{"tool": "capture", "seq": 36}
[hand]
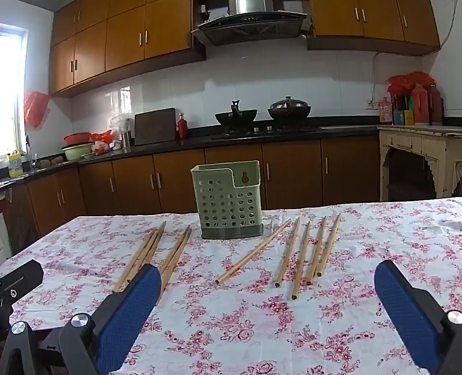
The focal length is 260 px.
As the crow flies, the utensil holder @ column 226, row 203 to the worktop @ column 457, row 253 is 43.6 cm.
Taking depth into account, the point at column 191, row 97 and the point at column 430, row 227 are 210.8 cm apart.
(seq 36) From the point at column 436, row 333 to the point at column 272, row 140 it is 158.8 cm.
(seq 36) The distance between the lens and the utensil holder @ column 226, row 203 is 49.3 cm.
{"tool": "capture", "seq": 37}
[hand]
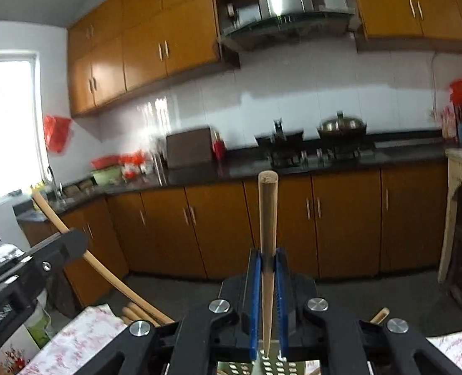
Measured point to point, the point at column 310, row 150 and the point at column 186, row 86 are 116.0 cm apart.
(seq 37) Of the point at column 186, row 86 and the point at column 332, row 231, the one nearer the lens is the point at column 332, row 231.
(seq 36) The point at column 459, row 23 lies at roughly 100.1 cm from the camera.
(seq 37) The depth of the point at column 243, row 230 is 151.7 cm.
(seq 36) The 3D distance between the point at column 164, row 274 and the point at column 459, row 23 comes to 227.9 cm.
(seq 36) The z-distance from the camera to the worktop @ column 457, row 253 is 29.4 cm.
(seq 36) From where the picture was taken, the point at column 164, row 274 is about 39.6 cm away.
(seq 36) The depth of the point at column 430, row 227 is 40.7 cm.
